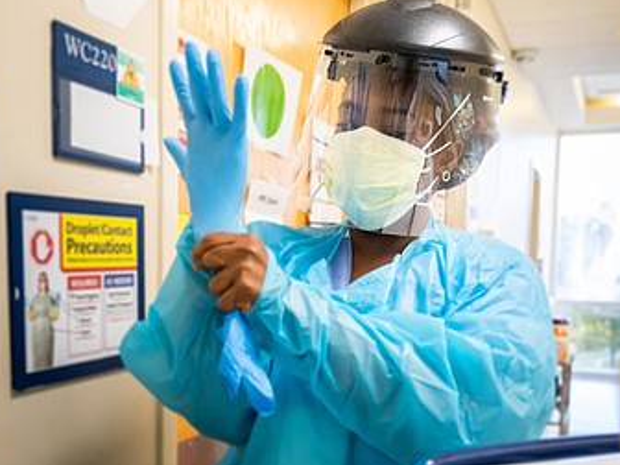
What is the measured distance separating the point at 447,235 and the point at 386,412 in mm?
316

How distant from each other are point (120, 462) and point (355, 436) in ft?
1.36

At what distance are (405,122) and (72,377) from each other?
1.94 ft

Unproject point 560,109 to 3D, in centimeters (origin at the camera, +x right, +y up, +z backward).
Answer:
(237, 116, -510)

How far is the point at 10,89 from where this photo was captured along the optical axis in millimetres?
752

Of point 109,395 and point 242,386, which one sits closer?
point 242,386

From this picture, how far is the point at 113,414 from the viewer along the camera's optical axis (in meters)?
0.93

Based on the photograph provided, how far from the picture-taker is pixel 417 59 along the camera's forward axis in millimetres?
795

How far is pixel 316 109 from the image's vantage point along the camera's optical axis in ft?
3.06

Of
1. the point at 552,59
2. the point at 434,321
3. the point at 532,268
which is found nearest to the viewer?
the point at 434,321

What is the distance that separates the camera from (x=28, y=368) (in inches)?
31.0

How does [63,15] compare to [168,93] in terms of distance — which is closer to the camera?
[63,15]

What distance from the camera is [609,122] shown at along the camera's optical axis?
5.43m

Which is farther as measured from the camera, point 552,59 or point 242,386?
point 552,59

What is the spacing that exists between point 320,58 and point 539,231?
454cm

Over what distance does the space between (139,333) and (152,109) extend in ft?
1.25

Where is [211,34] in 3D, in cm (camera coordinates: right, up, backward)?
(-19, 40, -121)

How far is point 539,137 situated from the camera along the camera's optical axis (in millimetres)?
4624

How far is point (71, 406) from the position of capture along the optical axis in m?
0.85

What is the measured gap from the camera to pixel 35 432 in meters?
0.80

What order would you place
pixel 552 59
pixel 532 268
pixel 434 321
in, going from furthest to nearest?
1. pixel 552 59
2. pixel 532 268
3. pixel 434 321

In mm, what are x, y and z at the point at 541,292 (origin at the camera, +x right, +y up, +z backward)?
(339, -88, -786)

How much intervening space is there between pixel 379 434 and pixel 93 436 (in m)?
0.45
